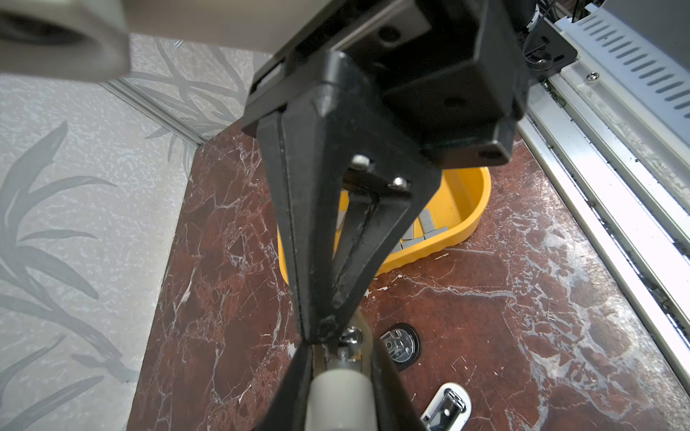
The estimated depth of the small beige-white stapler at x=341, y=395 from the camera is 6.5 cm.
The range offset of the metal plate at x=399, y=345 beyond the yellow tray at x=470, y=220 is 3.8 cm.
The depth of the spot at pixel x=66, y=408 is 39.9 cm.
